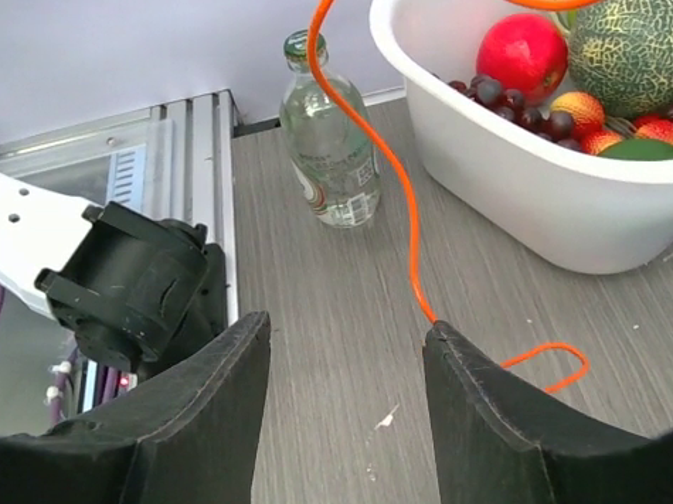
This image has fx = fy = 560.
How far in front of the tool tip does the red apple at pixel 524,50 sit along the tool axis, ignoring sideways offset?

0.353 m.

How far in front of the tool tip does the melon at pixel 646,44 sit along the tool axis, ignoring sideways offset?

0.298 m.

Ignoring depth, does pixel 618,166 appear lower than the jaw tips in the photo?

No.

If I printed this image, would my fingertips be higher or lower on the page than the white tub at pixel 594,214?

Lower.

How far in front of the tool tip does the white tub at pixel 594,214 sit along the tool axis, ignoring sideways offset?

0.155 m.

